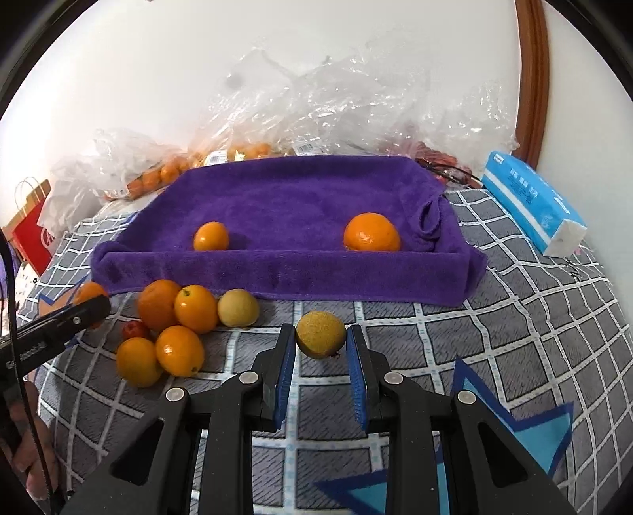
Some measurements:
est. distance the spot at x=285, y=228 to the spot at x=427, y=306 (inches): 5.9
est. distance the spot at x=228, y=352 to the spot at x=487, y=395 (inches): 6.5
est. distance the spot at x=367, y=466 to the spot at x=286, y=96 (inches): 18.4
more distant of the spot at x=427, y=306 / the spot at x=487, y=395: spot at x=427, y=306
